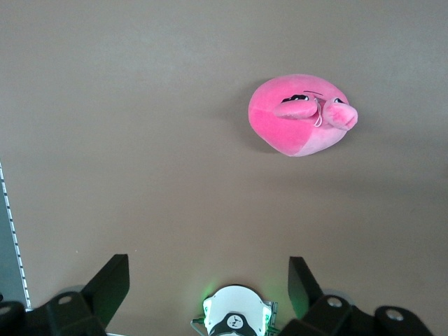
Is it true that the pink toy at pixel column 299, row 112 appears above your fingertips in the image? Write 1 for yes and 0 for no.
1.
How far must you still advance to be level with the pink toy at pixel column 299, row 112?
The fingertips would draw level with the pink toy at pixel column 299, row 112 after a forward move of 23.0 centimetres.
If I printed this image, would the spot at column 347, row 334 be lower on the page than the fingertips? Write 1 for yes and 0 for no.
1.
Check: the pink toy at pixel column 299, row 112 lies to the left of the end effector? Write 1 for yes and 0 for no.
0
